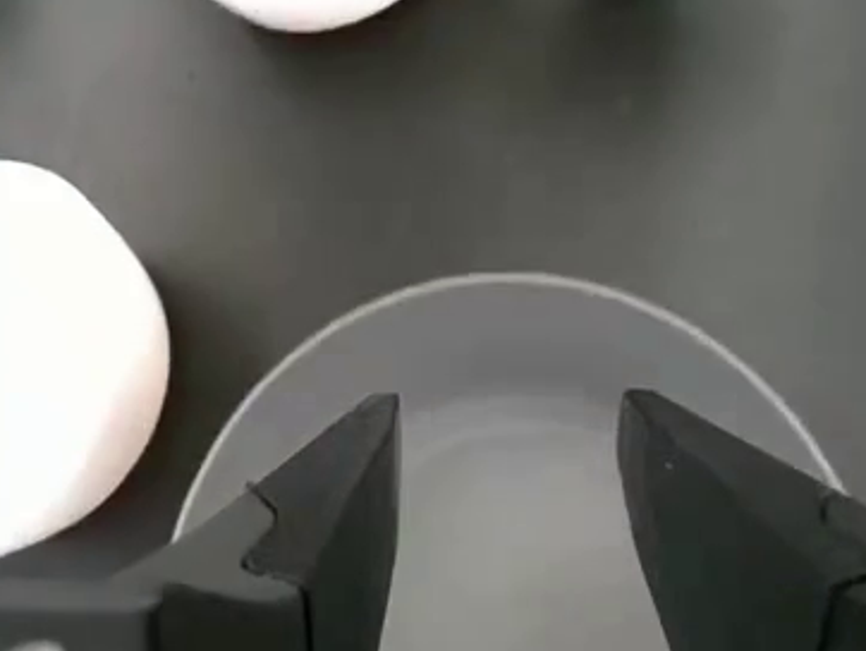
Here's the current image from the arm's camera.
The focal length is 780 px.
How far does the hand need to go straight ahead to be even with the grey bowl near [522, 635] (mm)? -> 88 mm.
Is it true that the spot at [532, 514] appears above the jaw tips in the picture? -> No.
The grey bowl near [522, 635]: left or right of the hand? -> Right.
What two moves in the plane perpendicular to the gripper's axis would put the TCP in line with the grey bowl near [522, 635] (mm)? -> Right: 16 mm, down: 126 mm.
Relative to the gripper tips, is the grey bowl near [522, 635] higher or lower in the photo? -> Lower.
